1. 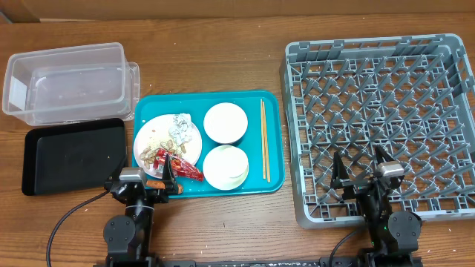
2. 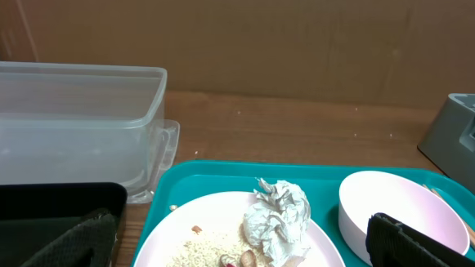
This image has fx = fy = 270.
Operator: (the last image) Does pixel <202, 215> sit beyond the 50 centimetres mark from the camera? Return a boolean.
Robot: false
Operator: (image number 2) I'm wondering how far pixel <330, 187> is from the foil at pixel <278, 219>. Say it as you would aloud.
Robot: fifteen centimetres
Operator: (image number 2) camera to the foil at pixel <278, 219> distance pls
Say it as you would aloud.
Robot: twenty-five centimetres
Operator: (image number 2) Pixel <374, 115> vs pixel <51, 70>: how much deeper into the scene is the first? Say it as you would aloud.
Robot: eighteen centimetres
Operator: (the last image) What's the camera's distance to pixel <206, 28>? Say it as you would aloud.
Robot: fifty-five centimetres
